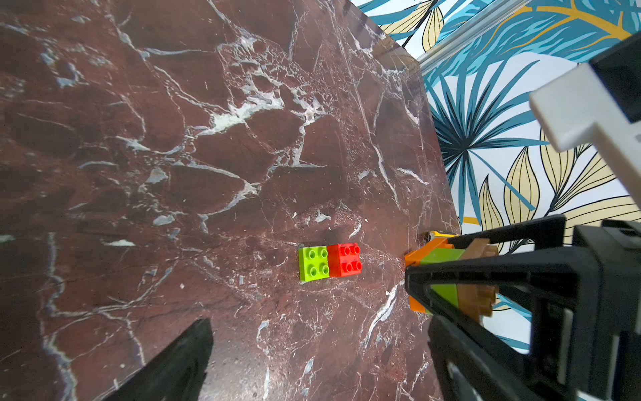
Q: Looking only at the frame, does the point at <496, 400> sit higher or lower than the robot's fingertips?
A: Lower
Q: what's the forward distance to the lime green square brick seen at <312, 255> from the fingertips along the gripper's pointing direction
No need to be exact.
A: About 5 inches
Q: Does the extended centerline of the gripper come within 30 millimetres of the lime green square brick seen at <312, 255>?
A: No
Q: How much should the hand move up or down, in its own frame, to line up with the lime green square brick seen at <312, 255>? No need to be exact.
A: Down: 3 inches
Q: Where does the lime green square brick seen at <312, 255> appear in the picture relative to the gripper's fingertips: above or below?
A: Above
